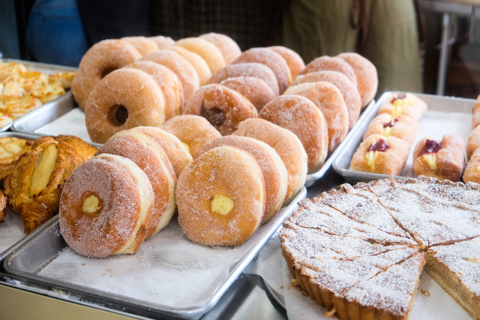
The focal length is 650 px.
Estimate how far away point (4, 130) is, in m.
0.836
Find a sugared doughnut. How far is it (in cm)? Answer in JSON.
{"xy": [151, 169], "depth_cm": 62.3}
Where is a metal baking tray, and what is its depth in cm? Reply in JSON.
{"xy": [433, 112], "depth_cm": 89.7}
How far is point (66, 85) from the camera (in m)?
0.989
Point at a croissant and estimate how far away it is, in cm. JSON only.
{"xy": [40, 181], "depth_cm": 67.9}
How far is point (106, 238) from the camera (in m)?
0.596
